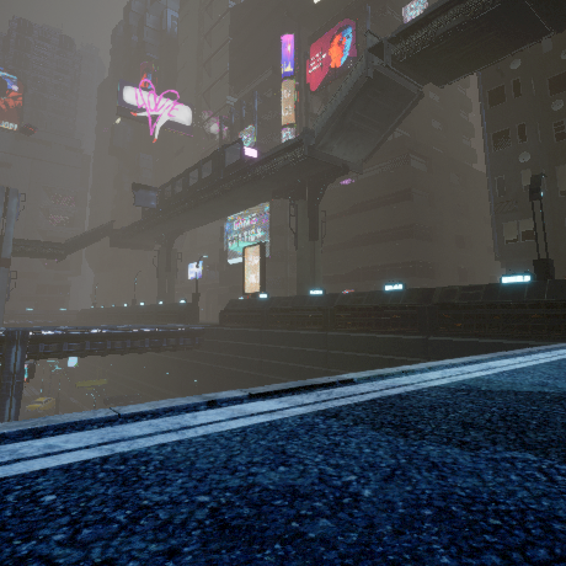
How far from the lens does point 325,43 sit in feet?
117

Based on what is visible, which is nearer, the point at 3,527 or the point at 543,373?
the point at 3,527

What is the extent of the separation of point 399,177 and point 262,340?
664 inches

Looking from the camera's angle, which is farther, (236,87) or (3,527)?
(236,87)

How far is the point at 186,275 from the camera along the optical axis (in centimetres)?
7005

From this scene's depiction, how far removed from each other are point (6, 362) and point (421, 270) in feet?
95.8

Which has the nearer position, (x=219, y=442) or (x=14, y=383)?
(x=219, y=442)

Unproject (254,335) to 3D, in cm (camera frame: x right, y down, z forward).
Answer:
(-195, 338, 2699)

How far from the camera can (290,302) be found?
83.1 ft

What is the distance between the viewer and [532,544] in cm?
144

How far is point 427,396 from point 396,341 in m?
15.0

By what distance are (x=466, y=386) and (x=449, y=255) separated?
31940 millimetres

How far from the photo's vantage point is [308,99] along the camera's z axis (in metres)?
38.1

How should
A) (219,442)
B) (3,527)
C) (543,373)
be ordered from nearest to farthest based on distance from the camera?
1. (3,527)
2. (219,442)
3. (543,373)

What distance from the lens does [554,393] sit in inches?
159

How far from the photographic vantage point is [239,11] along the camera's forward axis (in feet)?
171

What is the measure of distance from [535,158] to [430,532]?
88.3 feet

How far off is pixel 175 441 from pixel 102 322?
58.2 metres

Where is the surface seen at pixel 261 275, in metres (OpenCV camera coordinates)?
(-1.60, -0.74, 29.36)

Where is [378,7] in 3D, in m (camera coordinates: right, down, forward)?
(8.94, -25.83, 34.57)

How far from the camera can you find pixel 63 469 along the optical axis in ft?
6.93

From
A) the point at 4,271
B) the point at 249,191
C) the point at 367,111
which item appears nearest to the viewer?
the point at 367,111

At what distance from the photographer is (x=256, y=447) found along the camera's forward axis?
2.44m
